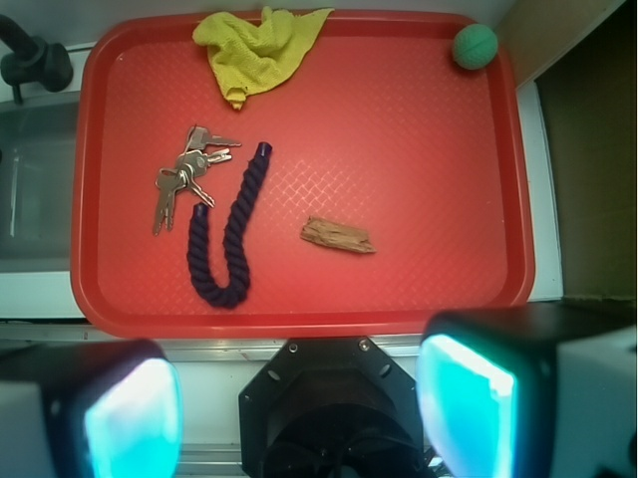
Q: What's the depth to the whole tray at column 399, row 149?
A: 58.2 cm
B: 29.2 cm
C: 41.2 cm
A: B: 29.2 cm
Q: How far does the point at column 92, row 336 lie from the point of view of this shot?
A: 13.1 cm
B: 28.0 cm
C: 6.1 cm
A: B: 28.0 cm
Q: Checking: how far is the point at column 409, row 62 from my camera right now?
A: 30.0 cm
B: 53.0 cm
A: A: 30.0 cm
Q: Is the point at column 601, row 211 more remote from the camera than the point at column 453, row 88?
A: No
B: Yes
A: A: No
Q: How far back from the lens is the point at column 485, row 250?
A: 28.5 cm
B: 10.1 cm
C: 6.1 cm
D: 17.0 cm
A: A: 28.5 cm
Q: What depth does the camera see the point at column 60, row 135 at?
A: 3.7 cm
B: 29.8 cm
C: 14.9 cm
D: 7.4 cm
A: B: 29.8 cm
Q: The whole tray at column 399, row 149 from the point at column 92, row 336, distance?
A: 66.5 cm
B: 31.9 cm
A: B: 31.9 cm
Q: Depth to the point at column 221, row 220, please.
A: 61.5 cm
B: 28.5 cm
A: B: 28.5 cm
